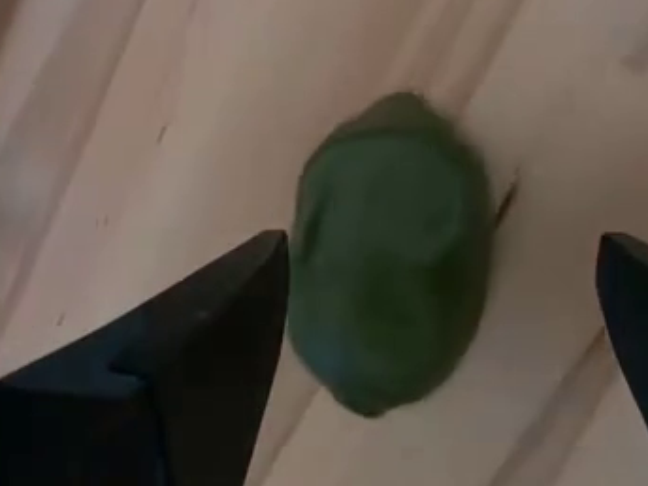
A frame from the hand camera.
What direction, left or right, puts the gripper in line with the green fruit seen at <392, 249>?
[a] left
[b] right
[a] left
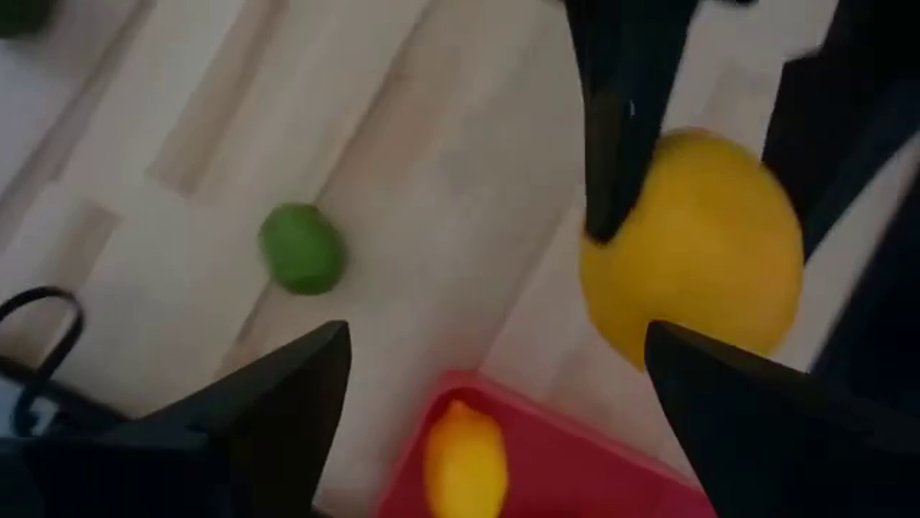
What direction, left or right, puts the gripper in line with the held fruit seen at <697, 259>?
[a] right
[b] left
[a] right
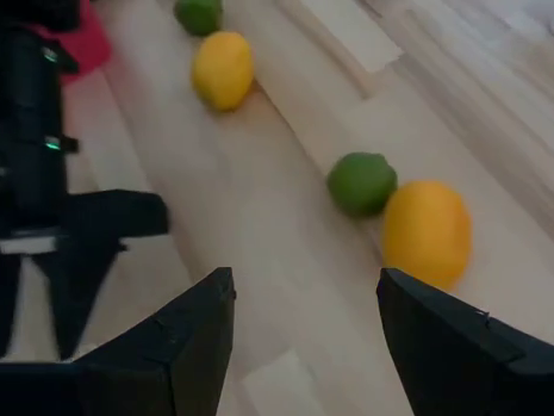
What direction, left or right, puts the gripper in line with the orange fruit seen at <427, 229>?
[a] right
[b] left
[a] right
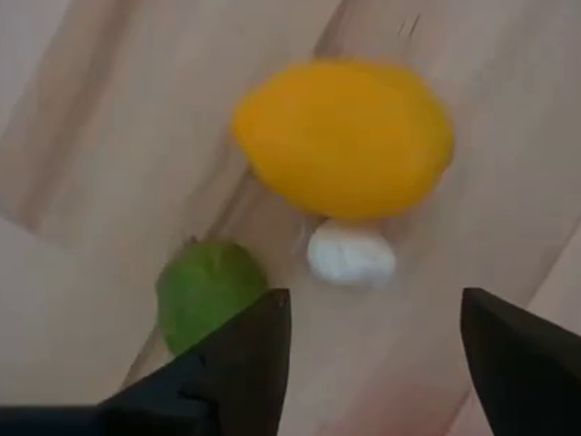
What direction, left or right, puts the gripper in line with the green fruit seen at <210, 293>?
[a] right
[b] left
[b] left
